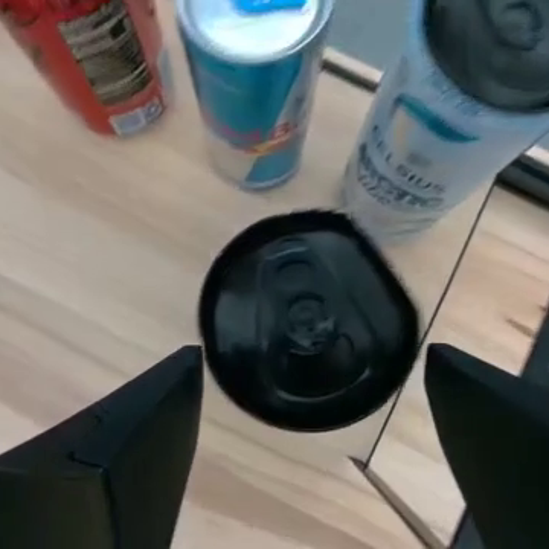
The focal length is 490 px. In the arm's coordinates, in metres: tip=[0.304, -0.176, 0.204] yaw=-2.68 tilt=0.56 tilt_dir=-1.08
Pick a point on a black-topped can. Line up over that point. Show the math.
Black-topped can: at (308, 339)
Spot straight below the gripper: (320, 362)
Gap right in the image ≈ -0.003 m
Gap up in the image ≈ 0.005 m
Image right, in the arm's axes = (cos(yaw), sin(yaw)) = (cos(-2.68), sin(-2.68)) = (-0.895, -0.445)
Image up, in the arm's axes = (-sin(yaw), cos(yaw)) = (0.445, -0.895)
Move = gap right * image right + gap up * image up = -0.003 * (-0.895, -0.445) + 0.005 * (0.445, -0.895) = (0.005, -0.003) m
New position = tip + move = (0.304, -0.176) + (0.005, -0.003) = (0.309, -0.179) m
Length of the move = sqrt(0.005^2 + (-0.003)^2) = 0.006 m
Lined up before moving (within 0.02 m)? 0.006 < 0.02, so yes
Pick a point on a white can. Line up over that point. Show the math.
White can: at (484, 105)
Spot straight below the gripper: (320, 362)
Gap right in the image ≈ 0.045 m
Gap up in the image ≈ 0.069 m
Image right, in the arm's axes = (cos(yaw), sin(yaw)) = (cos(-2.68), sin(-2.68)) = (-0.895, -0.445)
Image up, in the arm's axes = (-sin(yaw), cos(yaw)) = (0.445, -0.895)
Move = gap right * image right + gap up * image up = 0.045 * (-0.895, -0.445) + 0.069 * (0.445, -0.895) = (-0.010, -0.082) m
New position = tip + move = (0.304, -0.176) + (-0.010, -0.082) = (0.294, -0.258) m
Length of the move = sqrt((-0.010)^2 + (-0.082)^2) = 0.083 m
Lined up before moving (within 0.02 m)? 0.083 >= 0.02, so no
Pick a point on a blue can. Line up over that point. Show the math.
Blue can: at (246, 84)
Spot straight below the gripper: (320, 362)
Gap right in the image ≈ -0.022 m
Gap up in the image ≈ 0.095 m
Image right, in the arm's axes = (cos(yaw), sin(yaw)) = (cos(-2.68), sin(-2.68)) = (-0.895, -0.445)
Image up, in the arm's axes = (-sin(yaw), cos(yaw)) = (0.445, -0.895)
Move = gap right * image right + gap up * image up = -0.022 * (-0.895, -0.445) + 0.095 * (0.445, -0.895) = (0.062, -0.075) m
New position = tip + move = (0.304, -0.176) + (0.062, -0.075) = (0.366, -0.251) m
Length of the move = sqrt(0.062^2 + (-0.075)^2) = 0.097 m
Lined up before moving (within 0.02 m)? 0.097 >= 0.02, so no
